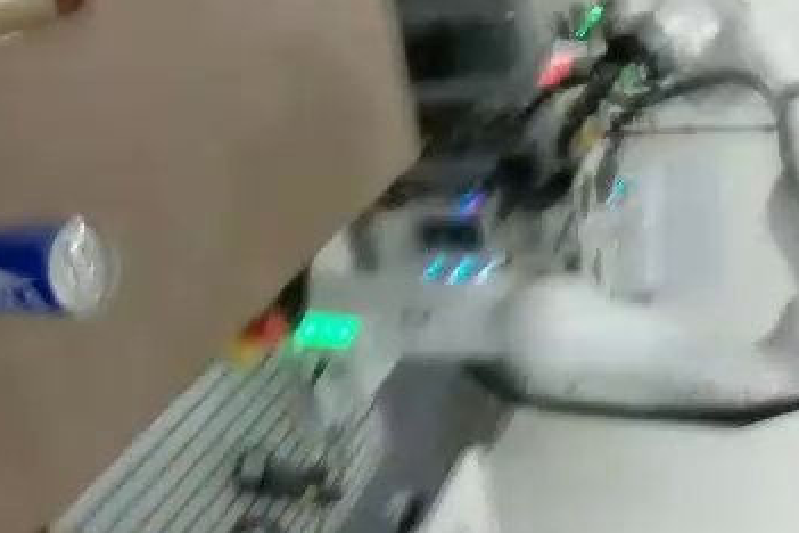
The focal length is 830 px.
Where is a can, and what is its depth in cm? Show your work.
Position in the image: (33, 267)
Edges: (12, 228), (12, 313)
Size in pixels = 313 - 228 = 85 px
Real size ≈ 4.5 cm
Distance from the camera = focal length · real size / size in pixels = 830 · 4.5 / 85 = 43.9 cm
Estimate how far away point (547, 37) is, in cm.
233.0
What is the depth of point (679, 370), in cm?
84.3
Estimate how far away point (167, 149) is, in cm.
66.5
